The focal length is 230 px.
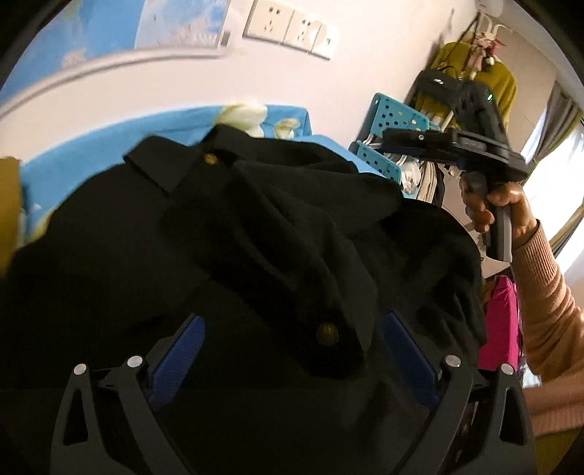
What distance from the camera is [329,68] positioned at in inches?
15.96

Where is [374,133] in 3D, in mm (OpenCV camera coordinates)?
(316, -433, 724)

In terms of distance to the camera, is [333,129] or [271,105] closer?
[271,105]

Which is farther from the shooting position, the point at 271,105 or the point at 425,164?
the point at 425,164

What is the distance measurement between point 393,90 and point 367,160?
1.116 ft

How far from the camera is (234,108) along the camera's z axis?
33.9 centimetres

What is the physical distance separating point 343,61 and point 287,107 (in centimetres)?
21.8

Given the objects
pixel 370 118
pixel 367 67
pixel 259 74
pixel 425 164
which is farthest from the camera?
pixel 425 164

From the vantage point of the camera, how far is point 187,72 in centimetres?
22.8

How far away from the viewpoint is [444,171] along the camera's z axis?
1084mm

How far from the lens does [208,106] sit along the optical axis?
0.986 ft

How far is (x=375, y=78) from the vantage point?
0.546 meters

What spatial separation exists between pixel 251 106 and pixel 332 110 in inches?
11.54

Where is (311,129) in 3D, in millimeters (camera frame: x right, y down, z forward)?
(54, -320, 544)

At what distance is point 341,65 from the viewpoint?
0.419m

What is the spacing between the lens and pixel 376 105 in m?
0.679

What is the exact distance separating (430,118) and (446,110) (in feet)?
0.351
